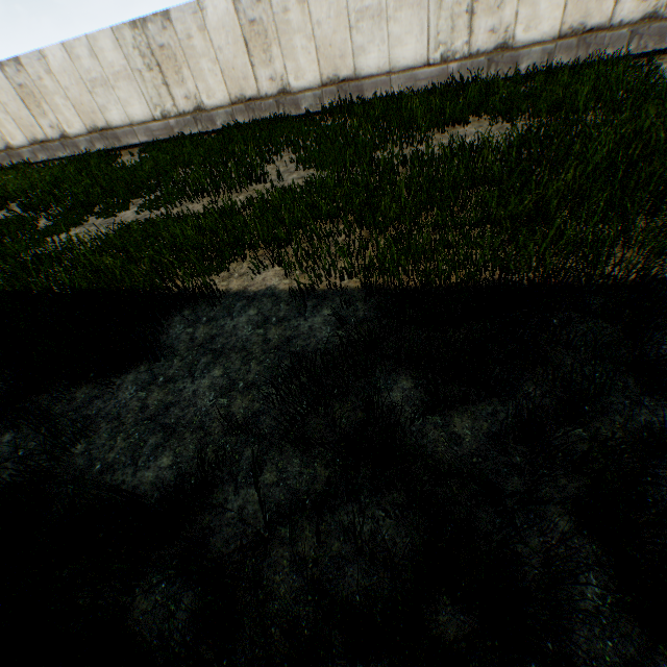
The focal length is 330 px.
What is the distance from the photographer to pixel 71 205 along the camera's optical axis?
9148mm

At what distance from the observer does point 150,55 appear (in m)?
12.4

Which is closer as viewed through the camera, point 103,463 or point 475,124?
point 103,463

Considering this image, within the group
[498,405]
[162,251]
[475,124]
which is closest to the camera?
[498,405]

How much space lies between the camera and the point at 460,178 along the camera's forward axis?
18.0 feet

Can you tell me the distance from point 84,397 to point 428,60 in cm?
1325

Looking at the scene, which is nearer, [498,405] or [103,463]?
[498,405]

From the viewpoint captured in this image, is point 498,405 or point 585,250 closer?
point 498,405

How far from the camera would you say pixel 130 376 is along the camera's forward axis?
382 cm

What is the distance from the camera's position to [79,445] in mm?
3229

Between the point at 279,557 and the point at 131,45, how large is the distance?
679 inches

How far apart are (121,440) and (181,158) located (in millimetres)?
9857

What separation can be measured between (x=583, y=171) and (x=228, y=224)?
5.51m

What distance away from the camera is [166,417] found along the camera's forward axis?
3.28 m

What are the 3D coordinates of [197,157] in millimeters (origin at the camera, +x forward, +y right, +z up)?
(9484, -3868, 4994)

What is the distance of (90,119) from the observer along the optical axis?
14555 millimetres

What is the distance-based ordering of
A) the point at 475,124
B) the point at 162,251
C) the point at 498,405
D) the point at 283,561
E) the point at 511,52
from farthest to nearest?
the point at 511,52
the point at 475,124
the point at 162,251
the point at 498,405
the point at 283,561

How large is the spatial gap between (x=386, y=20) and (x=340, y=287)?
11.2 m

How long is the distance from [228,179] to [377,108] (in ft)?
18.6

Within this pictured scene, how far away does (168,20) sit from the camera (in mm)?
11523

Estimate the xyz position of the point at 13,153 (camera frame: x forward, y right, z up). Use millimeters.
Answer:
(16562, -15916, 8928)

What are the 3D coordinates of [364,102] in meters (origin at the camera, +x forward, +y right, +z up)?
(11.38, 1.05, 7.87)

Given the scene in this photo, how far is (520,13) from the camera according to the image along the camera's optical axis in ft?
31.6
